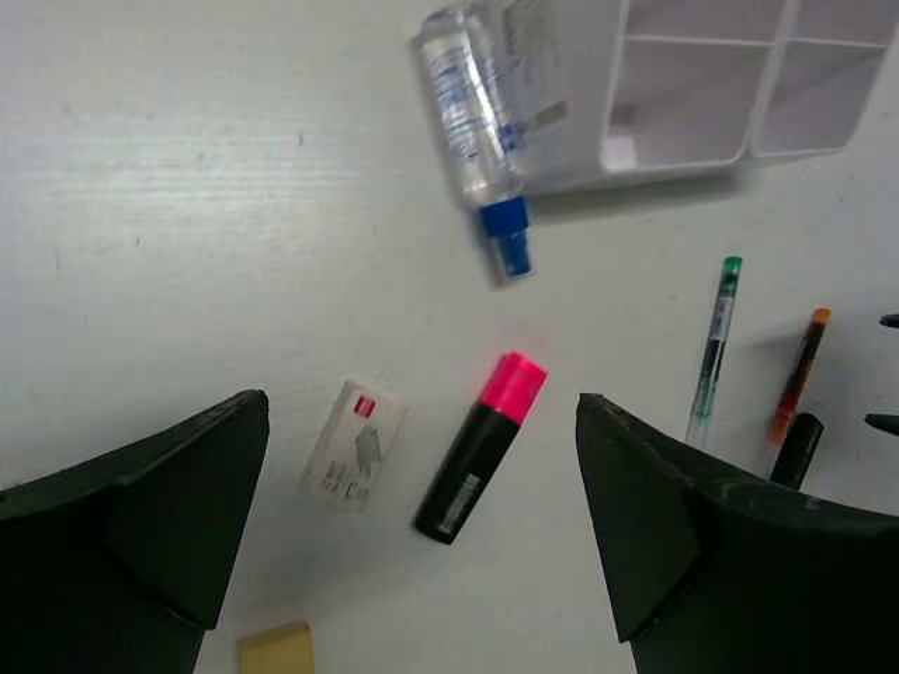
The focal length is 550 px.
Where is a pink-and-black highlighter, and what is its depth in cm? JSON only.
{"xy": [495, 421], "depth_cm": 28.7}
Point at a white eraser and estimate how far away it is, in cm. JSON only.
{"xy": [367, 417], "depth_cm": 25.7}
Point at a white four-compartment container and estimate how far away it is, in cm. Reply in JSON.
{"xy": [632, 90], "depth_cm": 28.5}
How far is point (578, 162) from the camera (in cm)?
24.5
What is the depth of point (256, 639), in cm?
25.2
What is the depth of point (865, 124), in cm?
43.7
